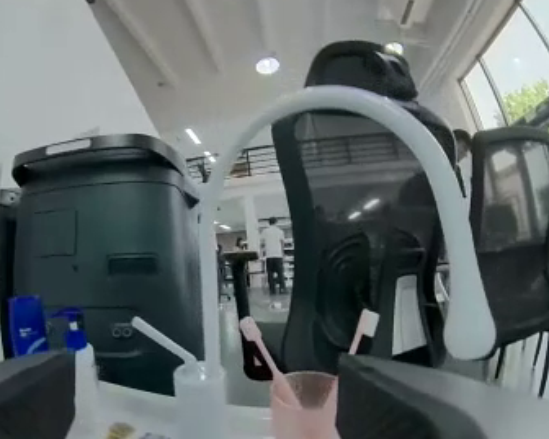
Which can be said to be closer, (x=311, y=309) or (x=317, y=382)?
(x=317, y=382)

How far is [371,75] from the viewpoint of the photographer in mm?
531

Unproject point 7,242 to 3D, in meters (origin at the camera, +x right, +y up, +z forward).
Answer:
(-0.777, -0.057, 0.456)

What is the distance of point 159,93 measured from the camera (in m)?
4.954

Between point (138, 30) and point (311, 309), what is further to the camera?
point (138, 30)

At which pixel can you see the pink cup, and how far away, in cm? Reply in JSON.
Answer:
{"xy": [304, 428], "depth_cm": 19.9}

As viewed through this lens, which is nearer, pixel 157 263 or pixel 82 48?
pixel 157 263

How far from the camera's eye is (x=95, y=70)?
1.913m

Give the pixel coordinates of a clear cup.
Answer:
[198, 415]

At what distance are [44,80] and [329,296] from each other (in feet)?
7.761

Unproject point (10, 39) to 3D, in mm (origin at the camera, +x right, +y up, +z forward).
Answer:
(-1755, 1402, 909)

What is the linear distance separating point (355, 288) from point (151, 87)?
6.028 metres

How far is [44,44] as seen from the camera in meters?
1.227

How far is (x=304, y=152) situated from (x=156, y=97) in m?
5.935

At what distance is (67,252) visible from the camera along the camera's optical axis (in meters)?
0.465

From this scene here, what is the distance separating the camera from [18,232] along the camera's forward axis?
0.457 m

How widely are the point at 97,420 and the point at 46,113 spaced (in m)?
2.146

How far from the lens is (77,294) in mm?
454

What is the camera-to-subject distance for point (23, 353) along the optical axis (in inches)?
8.37
